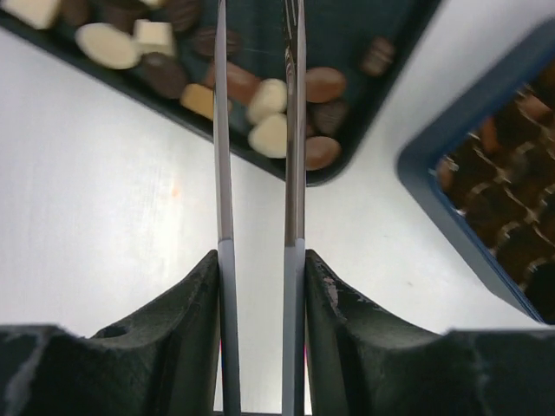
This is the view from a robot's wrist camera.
How far do the arm's fingertips sit from the gold gridded insert? Measure in cm.
=> That's about 26.4 cm.
In which direction and by how much should the end effector translate sideways to align with the black rectangular tray seen at (344,23)? Measure in cm.
=> I'd say 6.2 cm right.
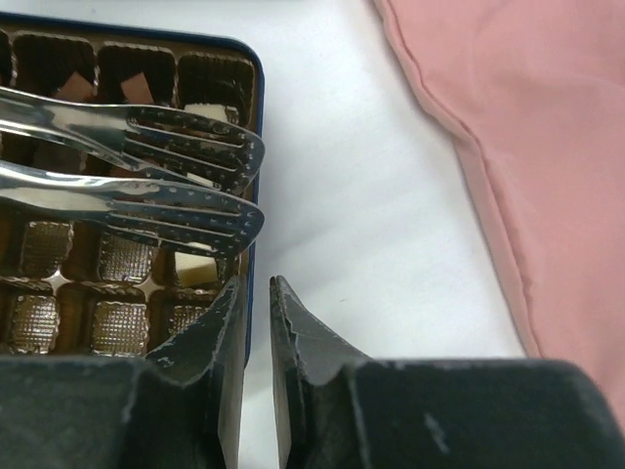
How far do the arm's fingertips sit from the pink cloth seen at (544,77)? Measure in cm.
=> That's about 26.3 cm.
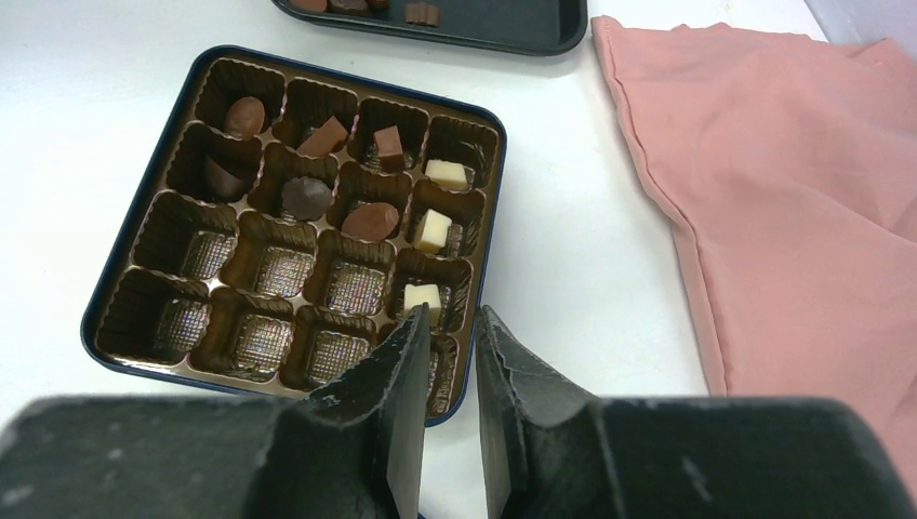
How far do the arm's fingertips sit from the pink cloth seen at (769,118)? Measure in cm.
=> That's about 33.0 cm.
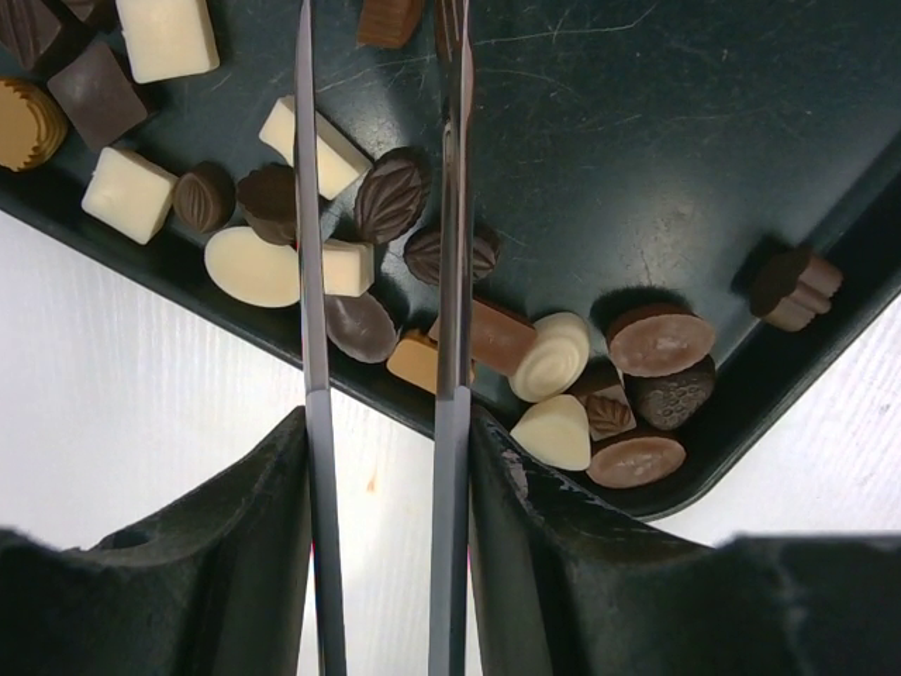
How far do the arm's fingertips sit from the long metal tweezers seen at (320,428)? Measure in cm.
=> That's about 2.3 cm.
